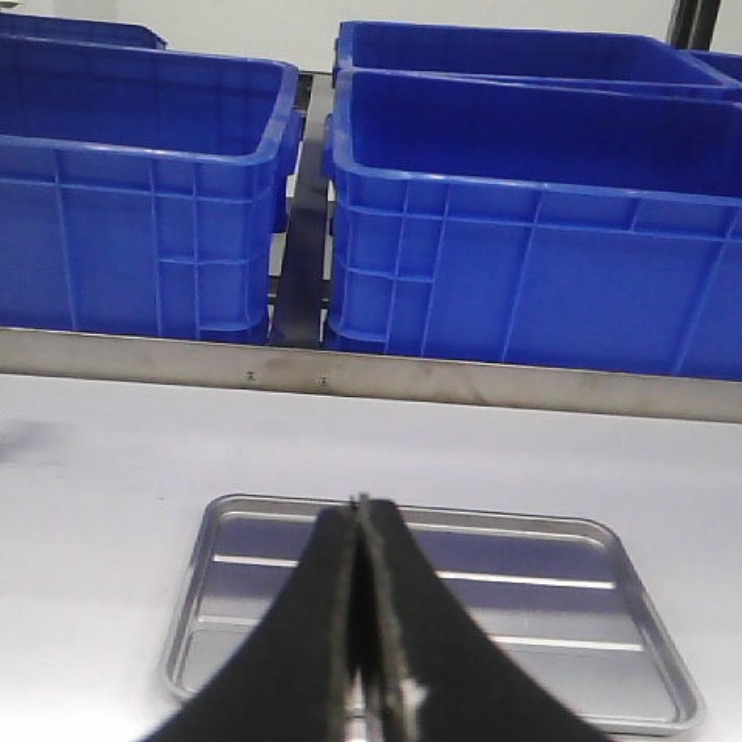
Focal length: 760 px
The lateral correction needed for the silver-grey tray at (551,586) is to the right.
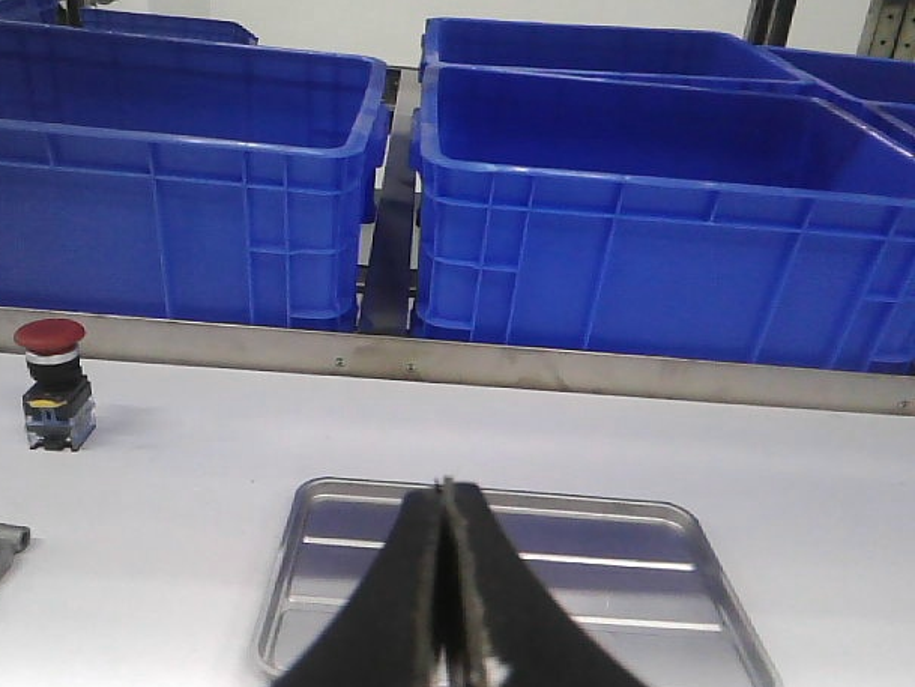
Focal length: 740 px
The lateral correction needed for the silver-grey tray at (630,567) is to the right.
